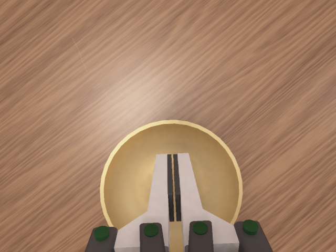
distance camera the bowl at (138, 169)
229 mm

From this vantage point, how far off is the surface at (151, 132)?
215 mm

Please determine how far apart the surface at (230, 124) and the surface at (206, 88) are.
41 mm

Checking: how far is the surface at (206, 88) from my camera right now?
233 mm

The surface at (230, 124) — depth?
235 mm

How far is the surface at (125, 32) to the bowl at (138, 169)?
127 mm

